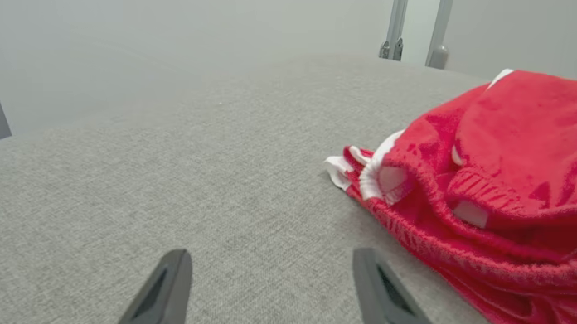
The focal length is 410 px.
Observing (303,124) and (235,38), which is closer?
(303,124)

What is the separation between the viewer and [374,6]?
1036 mm

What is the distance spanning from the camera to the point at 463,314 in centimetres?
15.5

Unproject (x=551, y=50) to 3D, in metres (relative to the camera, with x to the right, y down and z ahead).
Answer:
(0.523, -0.221, 0.842)

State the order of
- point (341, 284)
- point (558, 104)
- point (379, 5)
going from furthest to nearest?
1. point (379, 5)
2. point (558, 104)
3. point (341, 284)

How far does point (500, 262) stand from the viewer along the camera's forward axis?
155 mm

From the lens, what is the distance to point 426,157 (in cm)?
20.1

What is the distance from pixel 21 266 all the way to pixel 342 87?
31.7 centimetres

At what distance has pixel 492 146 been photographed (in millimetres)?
204

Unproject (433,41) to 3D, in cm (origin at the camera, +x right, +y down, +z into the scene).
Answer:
(34.0, -27.7, 100.3)

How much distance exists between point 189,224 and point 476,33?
92.9cm

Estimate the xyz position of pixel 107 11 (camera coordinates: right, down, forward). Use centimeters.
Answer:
(-26.1, -21.6, 61.5)

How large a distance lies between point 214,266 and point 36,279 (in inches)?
2.83

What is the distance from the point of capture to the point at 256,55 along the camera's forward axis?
33.19 inches

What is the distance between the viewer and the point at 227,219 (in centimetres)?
19.6

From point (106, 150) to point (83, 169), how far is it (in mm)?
31

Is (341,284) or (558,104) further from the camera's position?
(558,104)

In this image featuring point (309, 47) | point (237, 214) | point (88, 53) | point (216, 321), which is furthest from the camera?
point (309, 47)

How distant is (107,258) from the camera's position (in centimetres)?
16.8

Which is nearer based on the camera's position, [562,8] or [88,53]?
[88,53]

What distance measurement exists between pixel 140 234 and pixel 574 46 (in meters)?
0.919

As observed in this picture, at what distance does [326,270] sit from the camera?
16.8 cm

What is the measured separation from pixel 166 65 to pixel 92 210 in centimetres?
55.6
